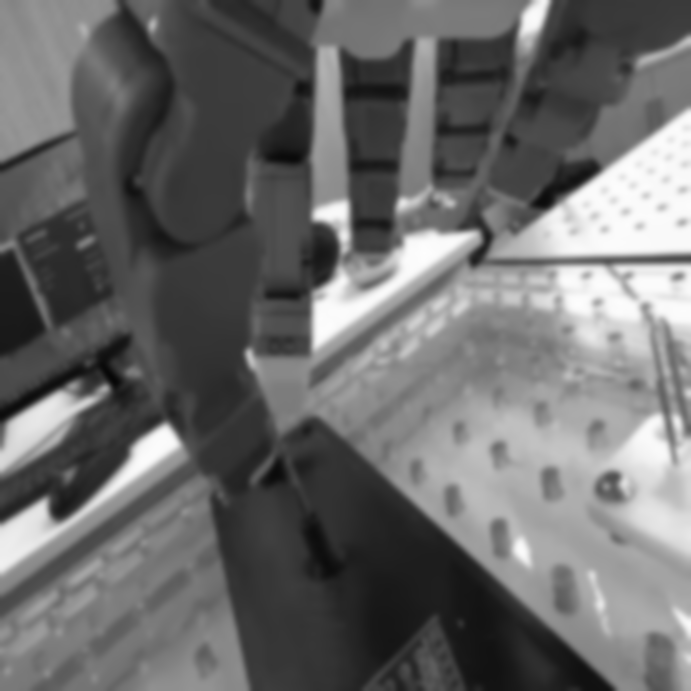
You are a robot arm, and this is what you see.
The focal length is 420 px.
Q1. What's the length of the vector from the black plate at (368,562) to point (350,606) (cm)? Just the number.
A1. 1.4

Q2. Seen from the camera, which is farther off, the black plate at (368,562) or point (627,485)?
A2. black plate at (368,562)

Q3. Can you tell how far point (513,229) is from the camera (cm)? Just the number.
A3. 242.9

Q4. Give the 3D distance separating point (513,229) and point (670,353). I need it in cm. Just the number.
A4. 251.9

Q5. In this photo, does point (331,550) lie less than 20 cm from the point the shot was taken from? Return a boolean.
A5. true

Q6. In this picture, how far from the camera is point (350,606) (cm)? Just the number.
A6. 13.1

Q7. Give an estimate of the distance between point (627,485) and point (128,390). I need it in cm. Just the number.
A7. 90.4

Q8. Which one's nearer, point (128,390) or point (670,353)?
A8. point (670,353)

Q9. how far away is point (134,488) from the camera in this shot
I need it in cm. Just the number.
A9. 52.0

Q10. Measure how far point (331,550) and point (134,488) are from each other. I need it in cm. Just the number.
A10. 46.2

